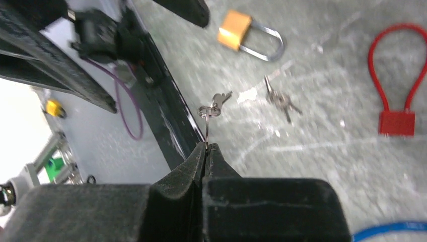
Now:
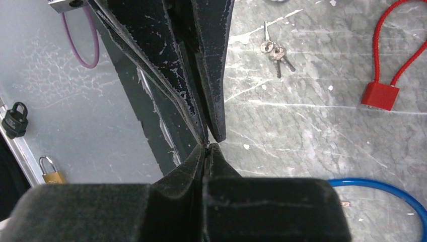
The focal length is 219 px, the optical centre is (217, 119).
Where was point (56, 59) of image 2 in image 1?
[115, 137]
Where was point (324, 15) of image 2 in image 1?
[315, 62]
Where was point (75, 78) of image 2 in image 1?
[127, 150]
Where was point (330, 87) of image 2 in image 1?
[342, 123]
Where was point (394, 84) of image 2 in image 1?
[409, 108]
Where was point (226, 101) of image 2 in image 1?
[246, 151]
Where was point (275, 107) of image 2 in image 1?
[292, 152]
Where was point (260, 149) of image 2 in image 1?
hidden
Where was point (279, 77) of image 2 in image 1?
[289, 122]
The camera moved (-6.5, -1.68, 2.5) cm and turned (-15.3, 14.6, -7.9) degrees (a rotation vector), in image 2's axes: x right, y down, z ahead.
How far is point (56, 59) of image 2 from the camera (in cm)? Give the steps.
In image 1: (115, 137)
Lens distortion: small
With the camera's turn undone = (115, 137) rotated by (15.3, -14.6, 7.9) degrees = (35, 54)
Disparity in x = 35 - 56 = -21 px
Pixels from centre = 35 - 217 = -182 px
Depth = (focal length × move right - pixels from centre × move ahead) / disparity = (219 × (-6.5) - (-182) × 2.5) / (-21) = (-1423.5 - (-455)) / (-21) = -968.5 / (-21) = 46.1 cm
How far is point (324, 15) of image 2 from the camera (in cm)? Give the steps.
In image 1: (315, 62)
Lens distortion: small
With the camera's turn undone = (315, 62) rotated by (15.3, -14.6, 7.9) degrees = (271, 12)
Disparity in x = 271 - 324 = -53 px
Pixels from centre = 271 - 217 = 54 px
Depth = (focal length × move right - pixels from centre × move ahead) / disparity = (219 × (-6.5) - 54 × 2.5) / (-53) = (-1423.5 - 135) / (-53) = -1558.5 / (-53) = 29.4 cm
